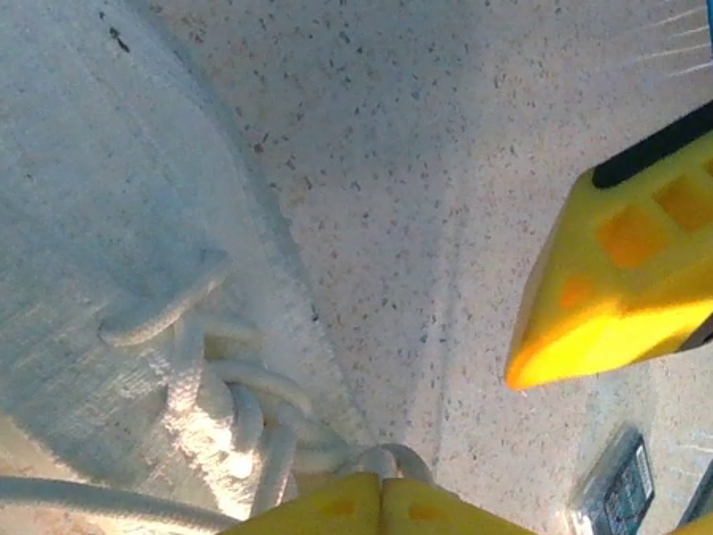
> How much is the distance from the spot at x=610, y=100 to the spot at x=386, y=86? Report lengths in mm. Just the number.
216
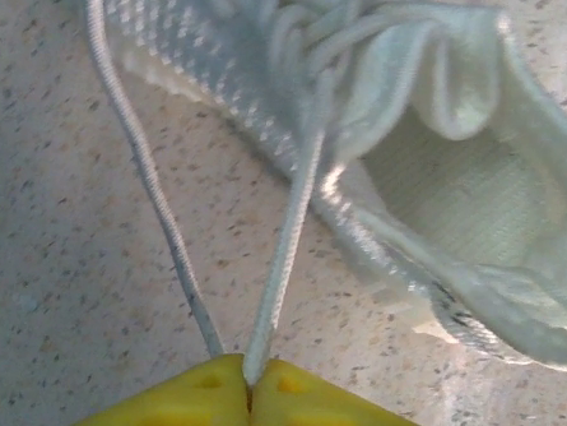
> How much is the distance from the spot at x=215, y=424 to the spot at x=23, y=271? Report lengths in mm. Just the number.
152
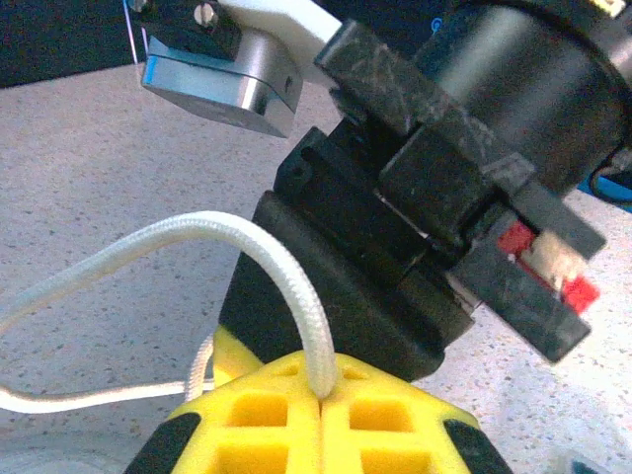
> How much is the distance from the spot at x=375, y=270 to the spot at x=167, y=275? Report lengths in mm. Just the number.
208
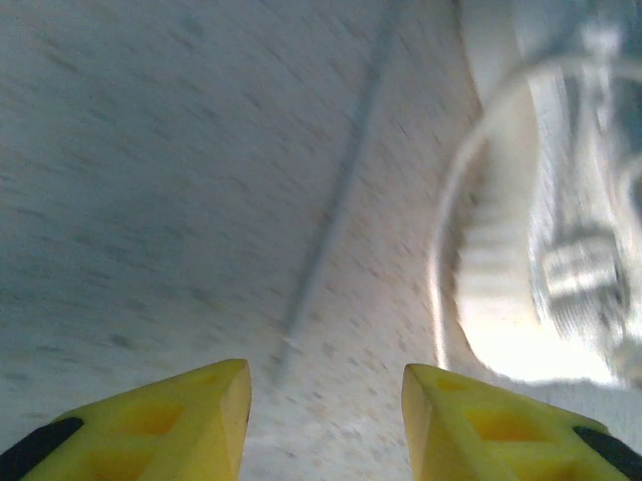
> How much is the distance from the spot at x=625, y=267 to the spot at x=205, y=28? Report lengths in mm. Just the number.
159
